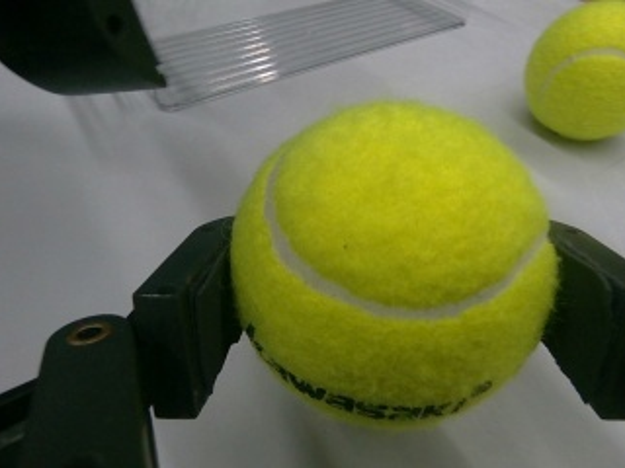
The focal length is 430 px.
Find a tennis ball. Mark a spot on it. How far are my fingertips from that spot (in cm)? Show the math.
Where the fingertips would meet: at (382, 258), depth ≈ 11.2 cm
Tennis ball: at (393, 258), depth ≈ 5.3 cm
Ahead = object depth - fingertip depth = 5.3 - 11.2 = -5.9 cm
Right of the fingertips ≈ -0.3 cm
Down from the fingertips ≈ -0.3 cm
Straight-line distance = √(ahead² + right² + down²) = √((-5.9)² + (-0.3)² + (-0.3)²) = 5.9 cm
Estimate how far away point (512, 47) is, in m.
0.313
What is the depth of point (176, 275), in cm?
6.7
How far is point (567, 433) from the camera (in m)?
0.124
